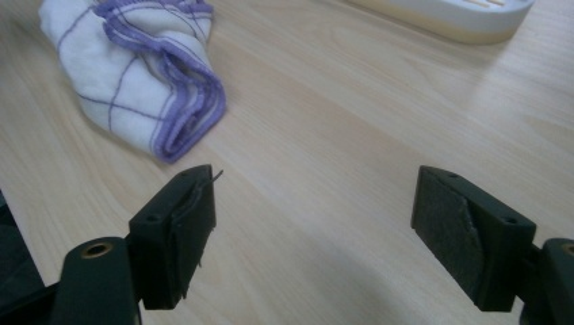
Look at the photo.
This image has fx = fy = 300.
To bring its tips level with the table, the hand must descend 5.0 cm.
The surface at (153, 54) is 3.5 cm above the table.
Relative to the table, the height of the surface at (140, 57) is 3.2 cm.
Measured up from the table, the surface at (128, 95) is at 2.4 cm.
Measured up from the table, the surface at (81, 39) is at 4.3 cm.
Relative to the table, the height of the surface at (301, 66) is 0.0 cm.
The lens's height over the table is 14.7 cm.
